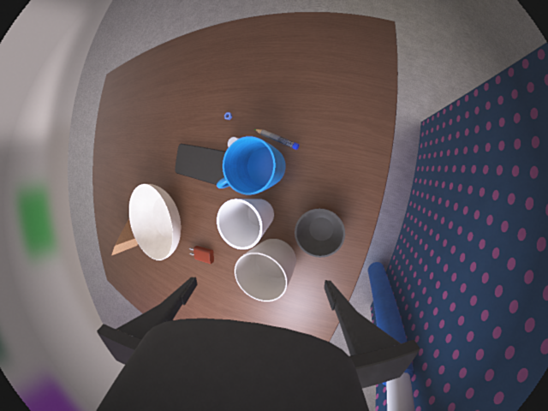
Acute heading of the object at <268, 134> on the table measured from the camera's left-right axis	24 deg
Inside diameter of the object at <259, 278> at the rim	8.5 centimetres
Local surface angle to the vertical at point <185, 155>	90 deg
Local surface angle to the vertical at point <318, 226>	90 deg
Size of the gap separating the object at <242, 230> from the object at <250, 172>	0.8 centimetres
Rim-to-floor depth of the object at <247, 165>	6.7 centimetres
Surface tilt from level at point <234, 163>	85 deg
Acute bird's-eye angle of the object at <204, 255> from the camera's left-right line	2 deg
